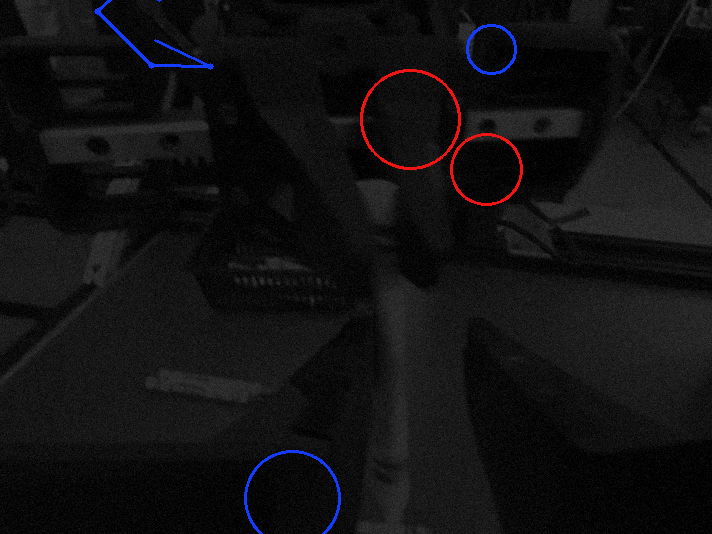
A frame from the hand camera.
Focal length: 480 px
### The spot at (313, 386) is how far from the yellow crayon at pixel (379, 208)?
4 centimetres

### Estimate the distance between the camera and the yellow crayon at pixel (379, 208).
10 centimetres

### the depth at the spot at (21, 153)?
14 centimetres

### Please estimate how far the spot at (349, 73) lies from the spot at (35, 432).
33 centimetres

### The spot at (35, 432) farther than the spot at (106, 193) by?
17 centimetres

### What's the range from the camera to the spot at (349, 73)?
15 centimetres

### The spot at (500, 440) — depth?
8 centimetres

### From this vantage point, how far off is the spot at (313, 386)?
7 centimetres

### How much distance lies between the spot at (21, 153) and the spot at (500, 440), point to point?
15 centimetres

